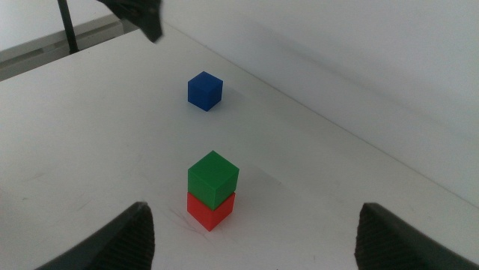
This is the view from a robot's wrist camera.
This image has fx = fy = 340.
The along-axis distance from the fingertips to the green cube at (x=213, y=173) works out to 30 cm.
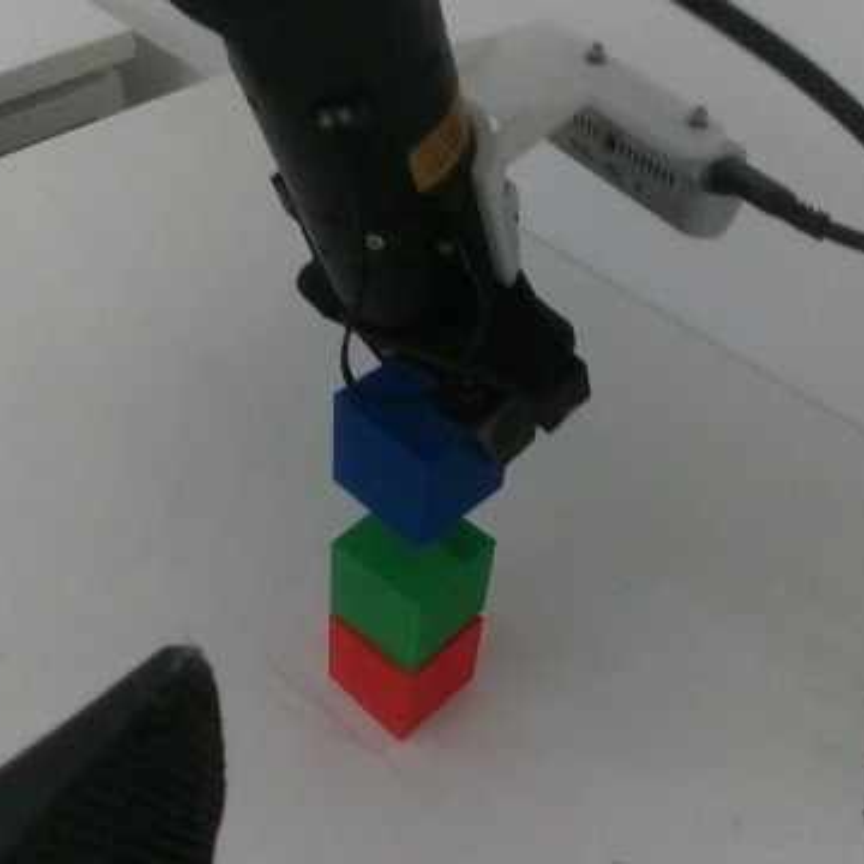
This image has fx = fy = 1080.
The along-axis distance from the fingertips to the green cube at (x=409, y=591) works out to 29 cm.
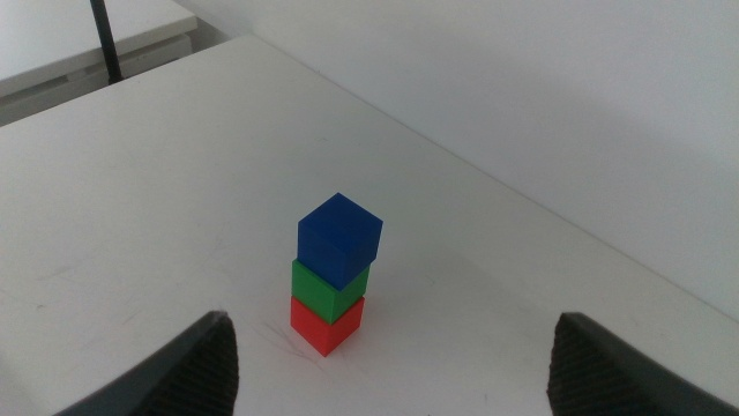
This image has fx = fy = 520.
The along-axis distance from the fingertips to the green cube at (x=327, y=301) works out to 29 cm.
